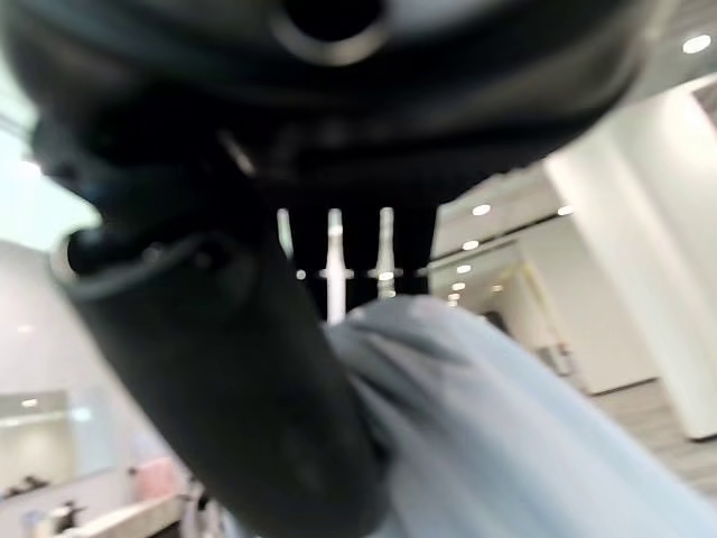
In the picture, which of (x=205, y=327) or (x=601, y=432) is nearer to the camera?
(x=205, y=327)

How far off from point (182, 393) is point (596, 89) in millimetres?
96

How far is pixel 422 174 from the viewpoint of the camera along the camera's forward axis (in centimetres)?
7.5

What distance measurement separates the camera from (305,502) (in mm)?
78

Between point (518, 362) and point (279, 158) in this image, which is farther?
point (518, 362)

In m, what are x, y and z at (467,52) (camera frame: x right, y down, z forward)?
(0.017, -0.035, 0.052)

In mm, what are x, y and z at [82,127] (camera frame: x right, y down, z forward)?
(-44, -25, 54)

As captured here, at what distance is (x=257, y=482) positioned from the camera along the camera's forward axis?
0.245 ft

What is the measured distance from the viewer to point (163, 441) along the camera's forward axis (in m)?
0.07

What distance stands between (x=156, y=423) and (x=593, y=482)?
0.326 feet

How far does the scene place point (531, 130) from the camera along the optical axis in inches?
2.60

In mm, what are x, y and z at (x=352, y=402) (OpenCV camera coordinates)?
(-1, 29, 81)

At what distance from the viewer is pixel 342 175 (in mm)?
74

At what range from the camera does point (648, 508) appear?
7.7 centimetres

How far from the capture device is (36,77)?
5.0 centimetres

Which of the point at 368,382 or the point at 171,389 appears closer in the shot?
the point at 171,389

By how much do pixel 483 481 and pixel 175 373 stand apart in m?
0.07

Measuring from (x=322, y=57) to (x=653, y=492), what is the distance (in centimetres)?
11.6

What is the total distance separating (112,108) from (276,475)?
0.08 metres

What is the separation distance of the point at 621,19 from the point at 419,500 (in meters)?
0.10

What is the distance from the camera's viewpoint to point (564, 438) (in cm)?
8.4
